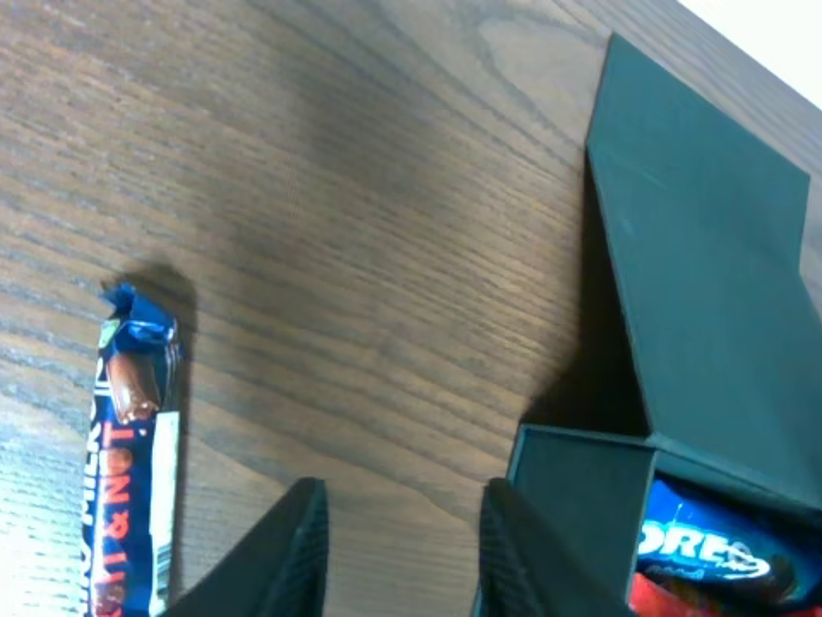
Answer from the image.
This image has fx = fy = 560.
To place the blue packet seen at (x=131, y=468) at the blue Oreo pack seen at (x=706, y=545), the robot would have to move it horizontally to the right in the image.
Gripper direction (vertical, image) to get closer to the blue Oreo pack: down.
